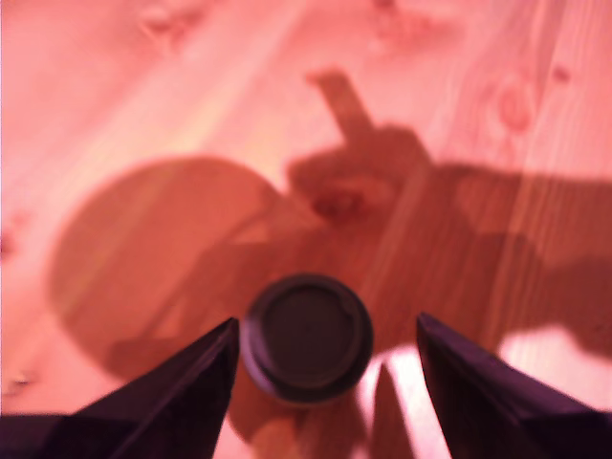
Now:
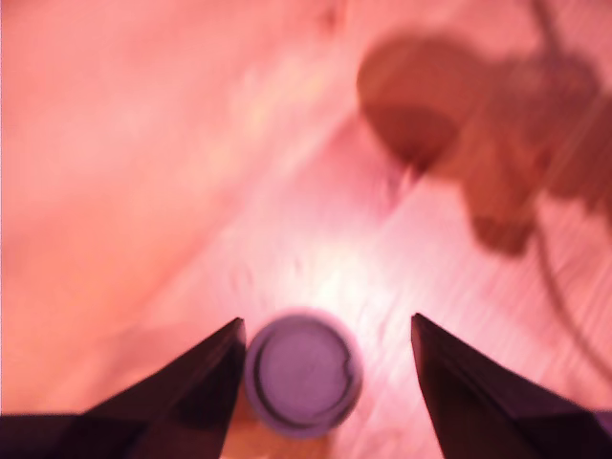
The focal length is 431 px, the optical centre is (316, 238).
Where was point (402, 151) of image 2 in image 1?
hidden
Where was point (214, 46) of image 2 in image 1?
out of view
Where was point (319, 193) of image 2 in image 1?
out of view
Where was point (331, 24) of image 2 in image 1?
out of view
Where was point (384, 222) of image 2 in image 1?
out of view
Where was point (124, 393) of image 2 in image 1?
on the gripper
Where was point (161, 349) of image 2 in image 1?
out of view
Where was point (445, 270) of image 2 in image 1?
out of view
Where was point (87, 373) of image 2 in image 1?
out of view
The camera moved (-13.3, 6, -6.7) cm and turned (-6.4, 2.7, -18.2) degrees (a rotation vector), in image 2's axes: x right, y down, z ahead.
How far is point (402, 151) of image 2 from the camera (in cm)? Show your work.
Match in image 1: hidden, so can't triangulate
Depth by eye: about 20.9 cm
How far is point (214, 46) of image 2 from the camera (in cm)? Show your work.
Match in image 1: out of view, so can't triangulate
Depth by eye: about 20.4 cm
